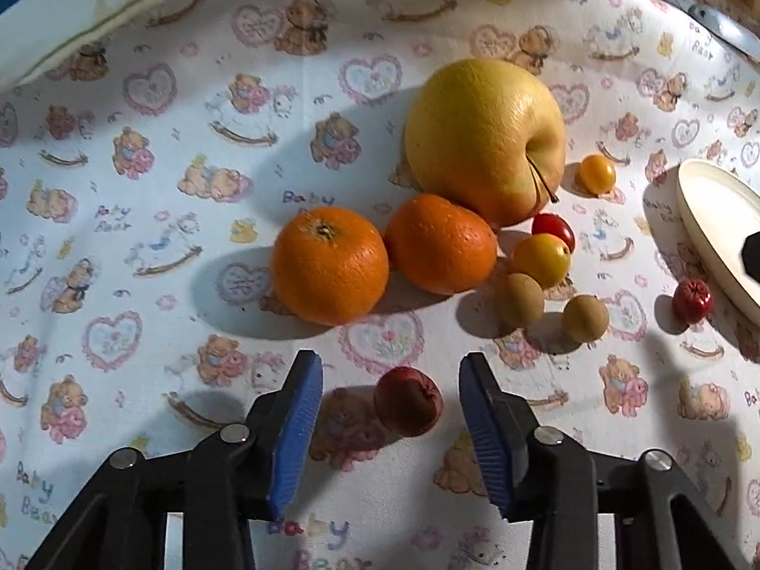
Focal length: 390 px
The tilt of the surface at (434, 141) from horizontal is 76°.
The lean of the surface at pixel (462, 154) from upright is 20°.
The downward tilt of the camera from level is 54°.
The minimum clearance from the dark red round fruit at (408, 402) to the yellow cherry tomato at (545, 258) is 7 cm.
